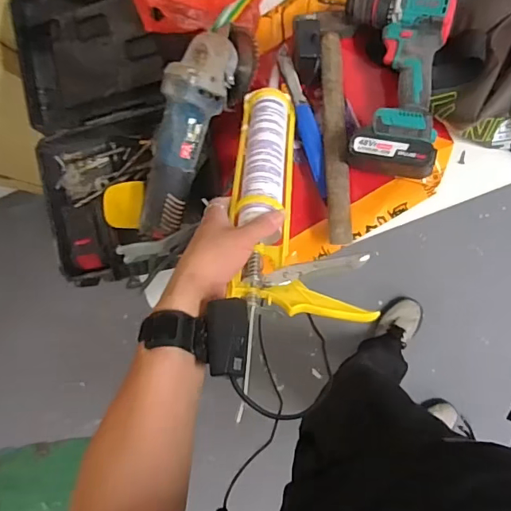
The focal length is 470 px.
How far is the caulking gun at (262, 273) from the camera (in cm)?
51.4
